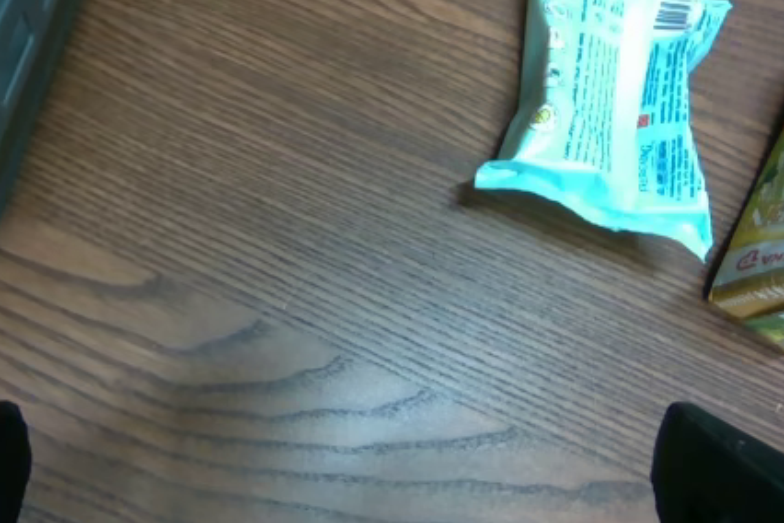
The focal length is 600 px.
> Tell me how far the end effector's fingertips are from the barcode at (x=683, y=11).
The gap is 23.6 centimetres.
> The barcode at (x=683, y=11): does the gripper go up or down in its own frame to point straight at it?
The gripper should go up.
